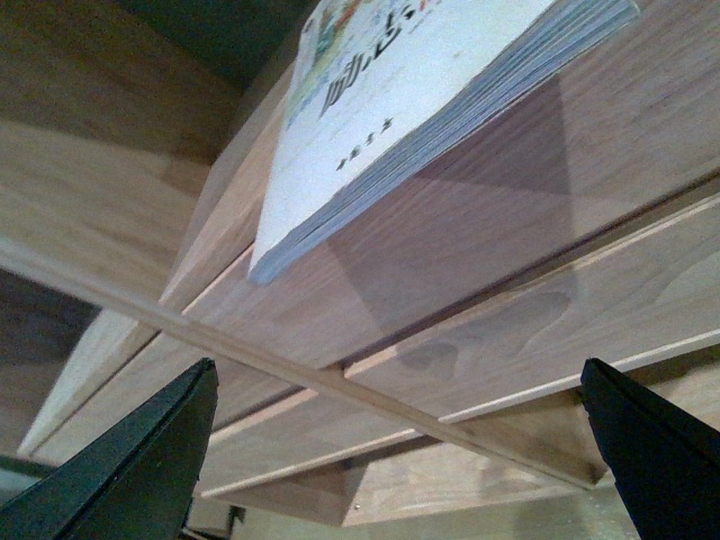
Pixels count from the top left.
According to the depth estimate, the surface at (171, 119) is 43.1 cm from the camera.
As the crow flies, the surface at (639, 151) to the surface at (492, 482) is 68.8 cm.
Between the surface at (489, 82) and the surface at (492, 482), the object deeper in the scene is the surface at (492, 482).
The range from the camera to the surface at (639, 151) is 19.8 cm.
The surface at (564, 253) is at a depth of 26.4 cm.
